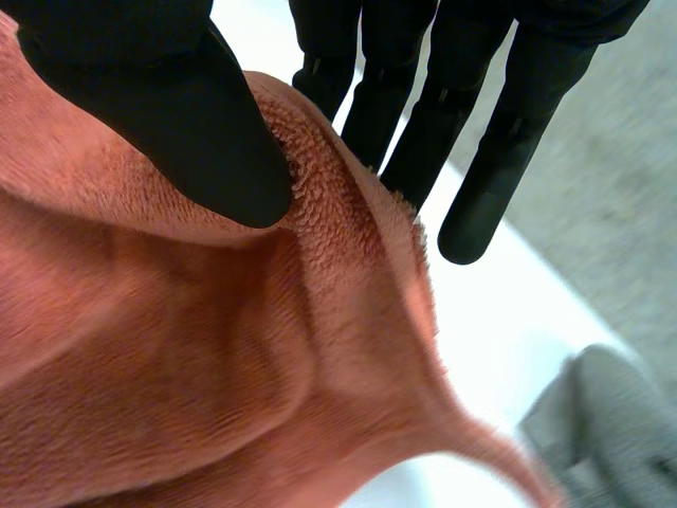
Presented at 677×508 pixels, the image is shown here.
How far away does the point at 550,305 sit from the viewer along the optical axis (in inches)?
20.45

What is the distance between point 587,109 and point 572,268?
22.5 centimetres

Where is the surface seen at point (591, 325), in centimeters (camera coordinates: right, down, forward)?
(35.5, 10.3, 57.1)

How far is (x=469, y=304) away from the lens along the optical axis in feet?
1.269

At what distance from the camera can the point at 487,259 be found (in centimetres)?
48.7

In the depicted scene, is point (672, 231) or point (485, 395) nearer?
point (485, 395)

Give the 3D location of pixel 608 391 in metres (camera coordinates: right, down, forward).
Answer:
(0.200, 0.103, 0.301)

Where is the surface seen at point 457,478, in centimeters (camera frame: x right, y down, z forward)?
(7.2, 13.3, 24.2)

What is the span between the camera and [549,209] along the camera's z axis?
0.610m

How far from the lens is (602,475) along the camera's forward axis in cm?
26.5

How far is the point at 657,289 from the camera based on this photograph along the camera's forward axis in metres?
0.569

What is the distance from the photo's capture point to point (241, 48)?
1.487 ft

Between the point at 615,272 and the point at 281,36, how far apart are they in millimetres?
572

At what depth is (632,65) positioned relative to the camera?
0.516m

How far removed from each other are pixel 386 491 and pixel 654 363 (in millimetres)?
584

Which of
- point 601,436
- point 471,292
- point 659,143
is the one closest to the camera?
point 601,436

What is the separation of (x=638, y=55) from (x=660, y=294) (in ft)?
1.039

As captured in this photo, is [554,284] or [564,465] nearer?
[564,465]

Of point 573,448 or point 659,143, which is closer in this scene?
point 573,448

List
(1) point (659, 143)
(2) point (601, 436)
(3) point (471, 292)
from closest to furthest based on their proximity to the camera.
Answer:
(2) point (601, 436) < (3) point (471, 292) < (1) point (659, 143)

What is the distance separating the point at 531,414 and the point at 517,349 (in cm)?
7.6

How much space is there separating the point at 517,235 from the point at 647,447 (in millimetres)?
425

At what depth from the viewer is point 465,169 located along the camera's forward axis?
653mm
